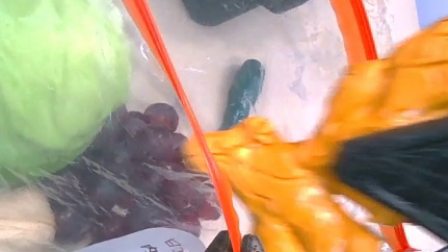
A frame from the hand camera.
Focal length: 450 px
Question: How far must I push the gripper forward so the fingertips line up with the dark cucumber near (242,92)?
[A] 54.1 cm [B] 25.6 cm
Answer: B

